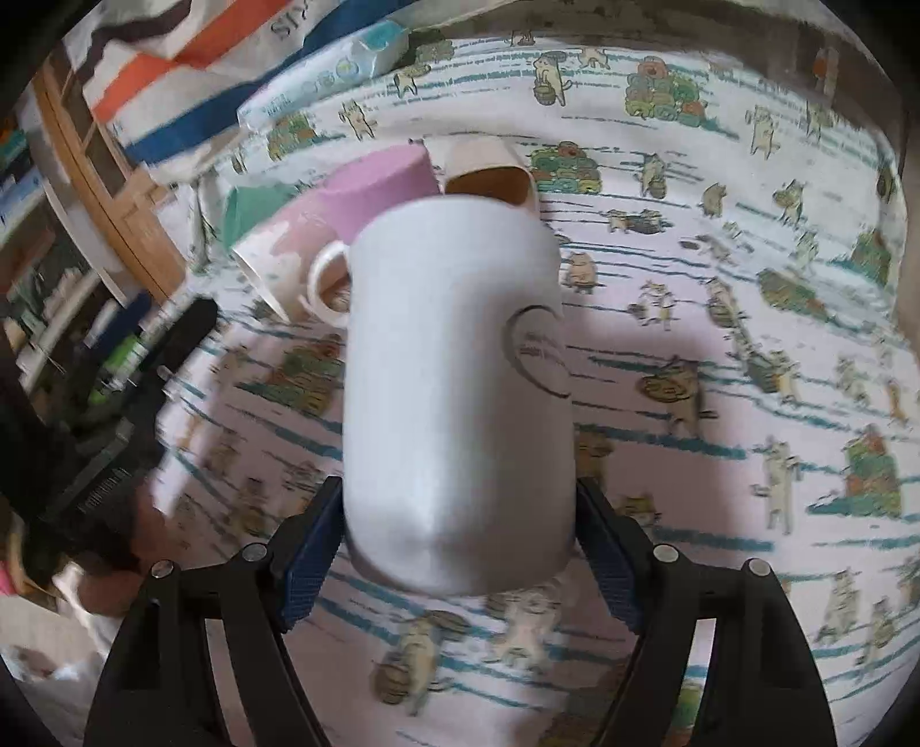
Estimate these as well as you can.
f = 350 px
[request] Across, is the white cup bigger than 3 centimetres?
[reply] Yes
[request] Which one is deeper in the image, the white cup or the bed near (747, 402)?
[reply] The bed, by depth.
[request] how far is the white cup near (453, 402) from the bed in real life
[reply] Approximately 16.8 centimetres.
